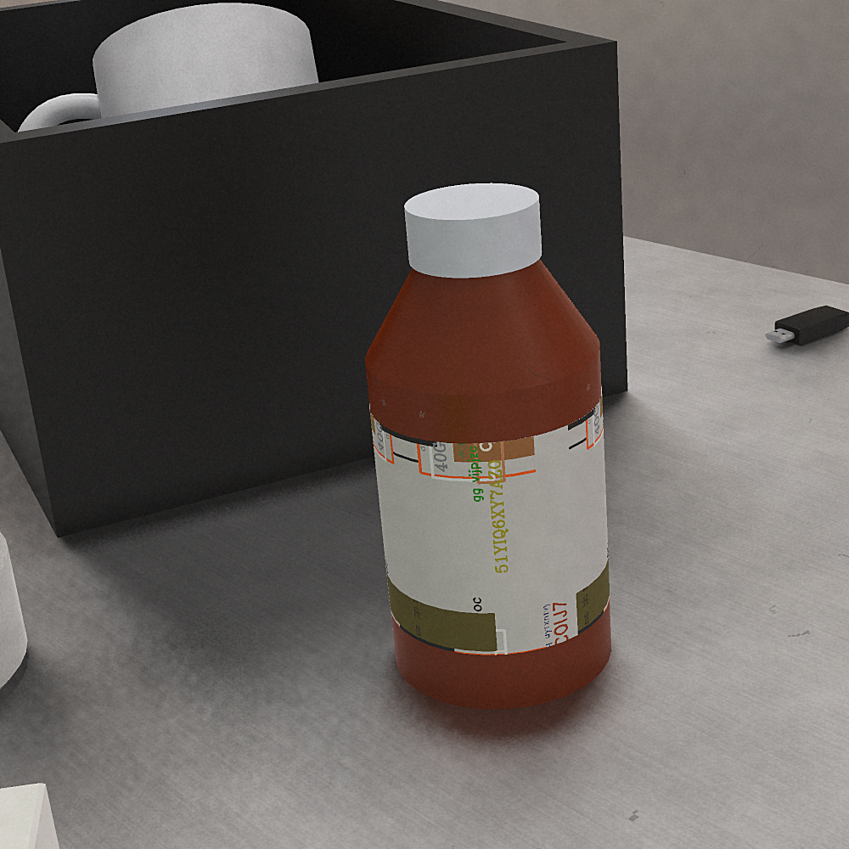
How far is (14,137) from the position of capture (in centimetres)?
42.6

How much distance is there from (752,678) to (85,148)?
230 mm

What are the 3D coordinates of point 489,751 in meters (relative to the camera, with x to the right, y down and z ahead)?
(0.015, 0.074, 0.348)

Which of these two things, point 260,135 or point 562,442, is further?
point 260,135

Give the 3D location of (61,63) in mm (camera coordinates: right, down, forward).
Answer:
(-165, -165, 702)

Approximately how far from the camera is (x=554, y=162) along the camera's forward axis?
1.620 feet

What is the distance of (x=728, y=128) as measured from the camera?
81.9 cm

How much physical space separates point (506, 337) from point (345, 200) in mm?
149

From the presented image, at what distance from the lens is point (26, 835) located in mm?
286

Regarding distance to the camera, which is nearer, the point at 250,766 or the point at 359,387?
the point at 250,766

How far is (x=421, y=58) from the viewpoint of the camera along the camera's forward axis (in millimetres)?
603

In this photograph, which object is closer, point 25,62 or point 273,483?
point 273,483

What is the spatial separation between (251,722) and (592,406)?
0.363ft

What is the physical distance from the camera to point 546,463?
0.341 m

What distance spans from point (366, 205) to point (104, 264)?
82 mm

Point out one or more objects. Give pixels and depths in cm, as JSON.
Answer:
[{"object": "plug", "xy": [809, 325], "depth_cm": 56.2}]

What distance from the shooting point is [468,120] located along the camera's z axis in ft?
1.563

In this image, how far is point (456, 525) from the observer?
1.133 feet
